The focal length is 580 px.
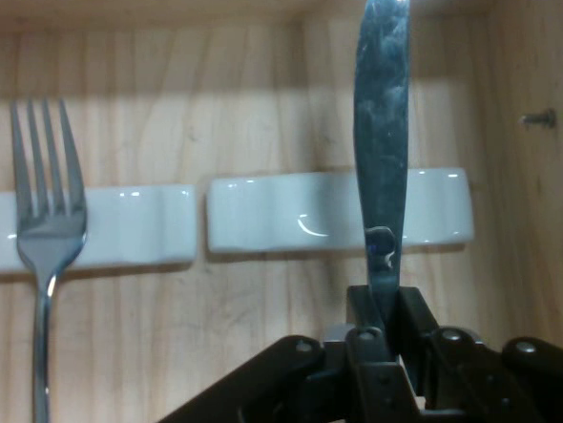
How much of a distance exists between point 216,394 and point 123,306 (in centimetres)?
14.1

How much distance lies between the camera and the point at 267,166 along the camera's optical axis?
0.851 ft

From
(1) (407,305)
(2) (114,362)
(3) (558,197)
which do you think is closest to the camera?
(1) (407,305)

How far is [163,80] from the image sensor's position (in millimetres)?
267

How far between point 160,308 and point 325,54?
13.8 centimetres

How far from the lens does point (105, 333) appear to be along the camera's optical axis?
24.2 centimetres

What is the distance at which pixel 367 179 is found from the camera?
0.173 meters

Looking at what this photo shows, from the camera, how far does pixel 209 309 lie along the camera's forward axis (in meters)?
0.245

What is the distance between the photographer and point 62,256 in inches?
9.33

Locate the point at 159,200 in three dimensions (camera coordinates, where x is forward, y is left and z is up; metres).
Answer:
(0.245, 0.051, 0.004)

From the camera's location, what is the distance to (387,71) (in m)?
0.167

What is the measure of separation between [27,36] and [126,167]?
78 millimetres

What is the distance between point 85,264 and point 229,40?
121 millimetres

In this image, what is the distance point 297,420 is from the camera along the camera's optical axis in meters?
0.130

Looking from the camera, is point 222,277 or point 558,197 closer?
point 558,197

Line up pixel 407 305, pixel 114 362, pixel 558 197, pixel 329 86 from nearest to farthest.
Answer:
1. pixel 407 305
2. pixel 558 197
3. pixel 114 362
4. pixel 329 86

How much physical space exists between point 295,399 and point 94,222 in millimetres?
144

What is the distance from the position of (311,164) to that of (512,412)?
0.561ft

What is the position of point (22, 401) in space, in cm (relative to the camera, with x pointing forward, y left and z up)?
(23.5, 10.4, -7.7)

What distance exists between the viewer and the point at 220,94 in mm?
266

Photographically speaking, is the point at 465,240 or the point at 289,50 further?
the point at 289,50

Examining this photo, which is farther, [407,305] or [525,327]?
[525,327]

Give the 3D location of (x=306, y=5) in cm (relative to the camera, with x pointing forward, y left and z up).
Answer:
(26.2, -1.1, 9.3)
